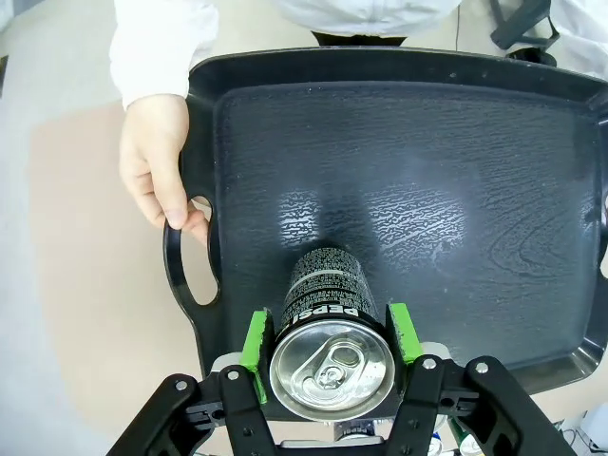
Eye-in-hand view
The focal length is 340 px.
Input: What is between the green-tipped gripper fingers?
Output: A drink can
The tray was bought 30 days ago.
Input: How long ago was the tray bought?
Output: 30 days ago
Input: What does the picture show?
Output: A robot gripper with green-tipped fingers holds a drink can over a black tray while a hand grips the tray's left handle.
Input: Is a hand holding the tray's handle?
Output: Yes, a hand is gripping the handle on the left side.
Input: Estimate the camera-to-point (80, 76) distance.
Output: Around 1206 mm.
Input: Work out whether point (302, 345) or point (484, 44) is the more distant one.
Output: Point (484, 44).
